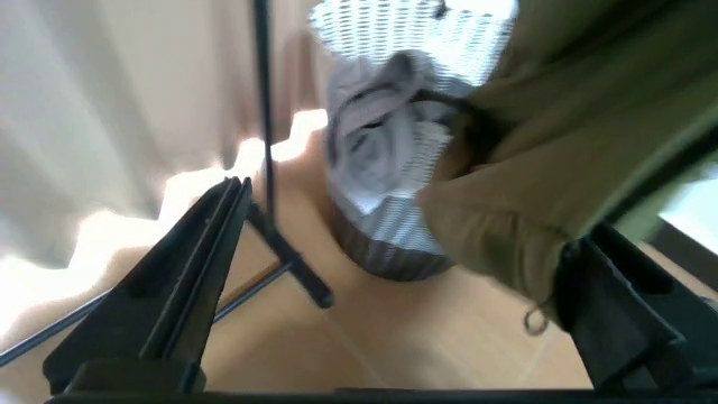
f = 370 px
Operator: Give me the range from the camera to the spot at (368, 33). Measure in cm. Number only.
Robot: 69.0
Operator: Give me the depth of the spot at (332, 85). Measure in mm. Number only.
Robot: 491
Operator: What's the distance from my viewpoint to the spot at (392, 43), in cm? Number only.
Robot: 70.8
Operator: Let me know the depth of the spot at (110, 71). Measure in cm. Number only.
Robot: 54.9
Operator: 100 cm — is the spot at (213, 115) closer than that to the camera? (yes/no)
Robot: Yes.
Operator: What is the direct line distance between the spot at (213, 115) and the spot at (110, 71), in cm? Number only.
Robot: 20.9
